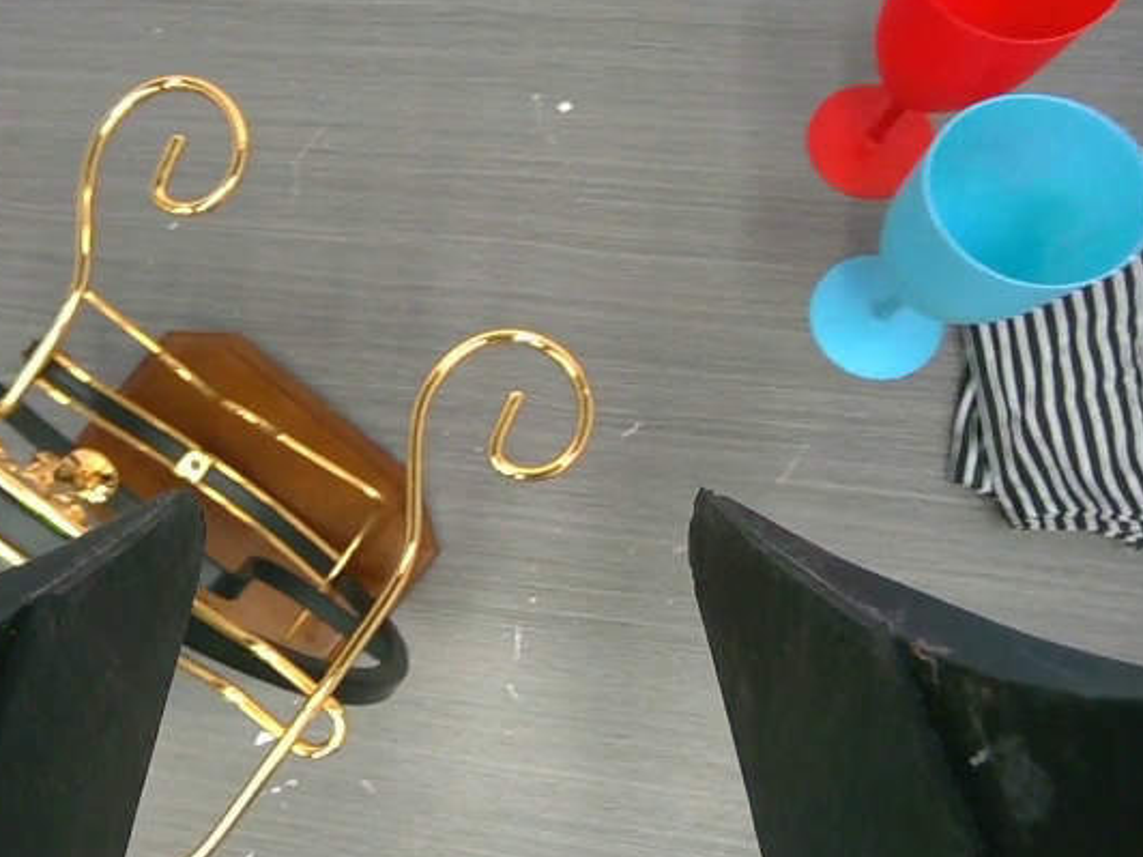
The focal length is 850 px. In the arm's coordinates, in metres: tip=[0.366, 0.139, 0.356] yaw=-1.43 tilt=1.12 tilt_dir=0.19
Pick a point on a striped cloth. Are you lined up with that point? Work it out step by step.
Striped cloth: pixel (1055, 400)
Going straight down, the gripper lands at: (515, 588)
Offset right in the picture ≈ 0.293 m
Offset up in the picture ≈ 0.096 m
Picture right, in the arm's axes = (cos(yaw), sin(yaw)) = (cos(-1.43), sin(-1.43)) = (0.140, -0.990)
Picture up, in the arm's axes = (-sin(yaw), cos(yaw)) = (0.990, 0.140)
Move = offset right × picture right + offset up × picture up = 0.293 × (0.140, -0.990) + 0.096 × (0.990, 0.140) = (0.136, -0.277) m
New position = tip + move = (0.366, 0.139) + (0.136, -0.277) = (0.502, -0.138) m
Distance to move = √(0.136² + (-0.277)²) = 0.309 m
Lined up (within 0.02 m)? 0.309 ≥ 0.02, so no
